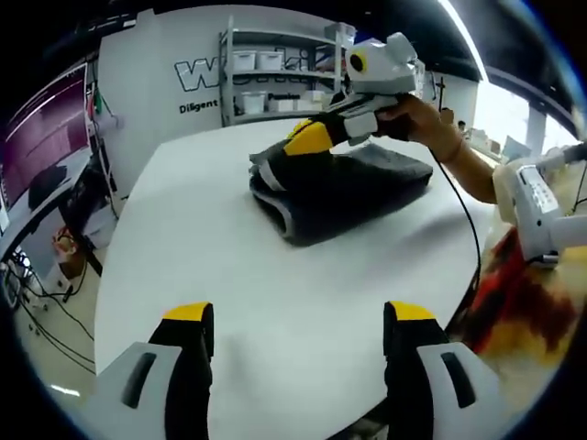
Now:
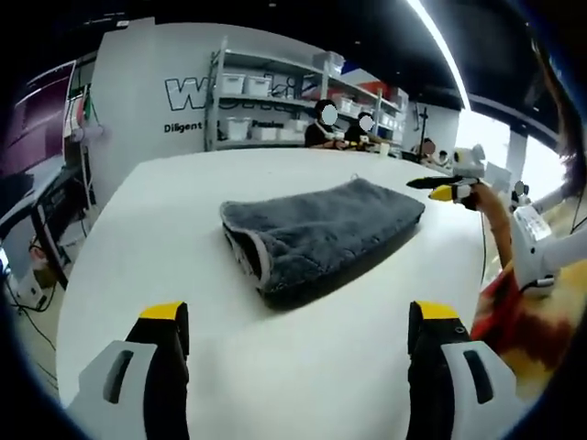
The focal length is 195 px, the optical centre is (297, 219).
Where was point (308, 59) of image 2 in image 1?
[319, 30]
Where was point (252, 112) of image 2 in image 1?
[267, 85]
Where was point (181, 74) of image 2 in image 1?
[190, 57]
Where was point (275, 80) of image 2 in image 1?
[287, 53]
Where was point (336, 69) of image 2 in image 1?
[348, 39]
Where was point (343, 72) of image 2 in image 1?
[356, 42]
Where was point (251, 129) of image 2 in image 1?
[268, 102]
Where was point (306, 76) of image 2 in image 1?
[319, 47]
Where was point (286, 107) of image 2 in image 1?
[301, 79]
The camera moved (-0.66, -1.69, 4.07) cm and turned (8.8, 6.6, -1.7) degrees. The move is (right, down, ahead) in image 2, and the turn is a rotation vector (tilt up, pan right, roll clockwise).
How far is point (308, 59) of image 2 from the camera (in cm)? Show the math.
Match in image 1: (319, 30)
Lens distortion: too large to triangulate
Depth ≈ 259.9 cm
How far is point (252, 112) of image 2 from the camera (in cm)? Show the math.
Match in image 1: (267, 85)
Lens distortion: too large to triangulate
Depth ≈ 254.2 cm
